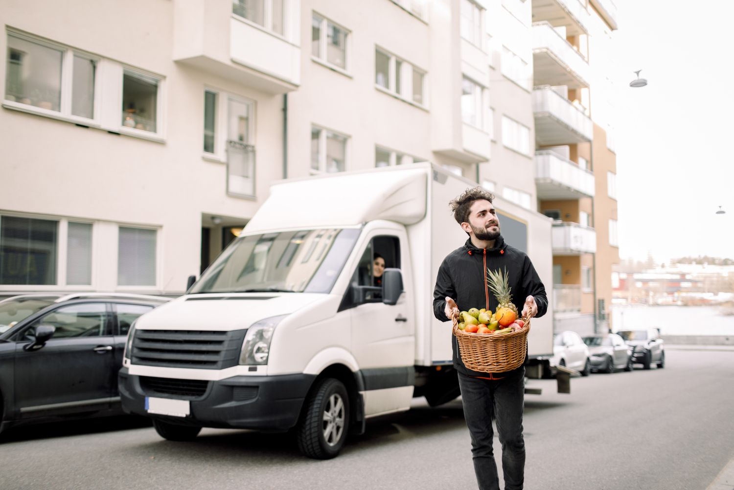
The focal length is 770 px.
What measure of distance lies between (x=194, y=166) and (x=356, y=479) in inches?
442

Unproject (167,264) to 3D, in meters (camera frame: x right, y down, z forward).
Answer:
(-4.10, 0.40, 15.84)

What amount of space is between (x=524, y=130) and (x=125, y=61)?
2155 cm

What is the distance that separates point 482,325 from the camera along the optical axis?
15.3 feet

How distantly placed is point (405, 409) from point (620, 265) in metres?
41.4

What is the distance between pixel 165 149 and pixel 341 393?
9.74 meters

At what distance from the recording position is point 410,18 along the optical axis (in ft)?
81.3

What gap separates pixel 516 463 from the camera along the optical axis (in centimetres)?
483

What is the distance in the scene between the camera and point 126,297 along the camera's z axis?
31.9ft

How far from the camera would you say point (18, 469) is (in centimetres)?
664

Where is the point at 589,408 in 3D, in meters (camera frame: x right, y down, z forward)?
(3.70, 2.71, 12.83)

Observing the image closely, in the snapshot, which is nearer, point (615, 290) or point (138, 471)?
point (138, 471)

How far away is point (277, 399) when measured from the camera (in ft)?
22.6

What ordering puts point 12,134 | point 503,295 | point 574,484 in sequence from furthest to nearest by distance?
point 12,134 > point 574,484 > point 503,295

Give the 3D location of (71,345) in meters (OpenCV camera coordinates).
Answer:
(-3.34, 1.13, 8.73)

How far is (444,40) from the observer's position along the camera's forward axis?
2552 cm

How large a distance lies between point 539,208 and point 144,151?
1055 inches

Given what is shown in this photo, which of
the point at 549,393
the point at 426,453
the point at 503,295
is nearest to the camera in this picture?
the point at 503,295

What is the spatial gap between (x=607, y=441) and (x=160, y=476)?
5204 mm

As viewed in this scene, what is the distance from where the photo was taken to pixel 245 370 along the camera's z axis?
690cm

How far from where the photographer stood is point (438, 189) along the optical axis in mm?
9398

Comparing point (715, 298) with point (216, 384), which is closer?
point (216, 384)

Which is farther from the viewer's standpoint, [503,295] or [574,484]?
[574,484]
